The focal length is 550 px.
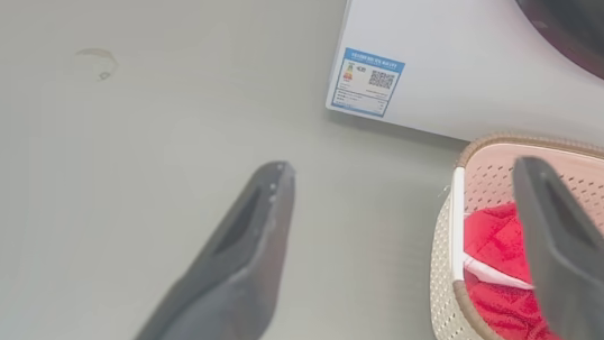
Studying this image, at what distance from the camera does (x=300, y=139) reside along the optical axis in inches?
28.26

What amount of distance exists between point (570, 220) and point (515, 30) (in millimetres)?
492

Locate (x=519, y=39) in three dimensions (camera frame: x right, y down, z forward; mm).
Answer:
(221, -134, 529)

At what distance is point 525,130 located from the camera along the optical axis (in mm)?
651

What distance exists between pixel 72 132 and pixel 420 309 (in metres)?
0.45

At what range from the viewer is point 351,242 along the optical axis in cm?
65.2

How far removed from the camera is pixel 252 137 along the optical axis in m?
0.71

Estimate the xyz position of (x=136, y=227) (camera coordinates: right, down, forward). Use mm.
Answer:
(-173, 60, 639)

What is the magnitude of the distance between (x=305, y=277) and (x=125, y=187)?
224 millimetres

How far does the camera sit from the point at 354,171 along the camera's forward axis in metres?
0.70

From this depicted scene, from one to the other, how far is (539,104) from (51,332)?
1.826 feet

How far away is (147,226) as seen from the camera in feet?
2.10

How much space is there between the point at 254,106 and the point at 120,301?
0.916 ft

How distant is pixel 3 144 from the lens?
2.219 ft

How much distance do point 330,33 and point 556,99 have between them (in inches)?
14.00

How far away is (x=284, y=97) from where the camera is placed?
74.9 centimetres

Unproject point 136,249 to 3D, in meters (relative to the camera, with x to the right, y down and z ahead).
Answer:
(-0.169, 0.082, 0.626)

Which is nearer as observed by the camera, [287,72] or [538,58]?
[538,58]

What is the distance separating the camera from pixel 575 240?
3.08 inches
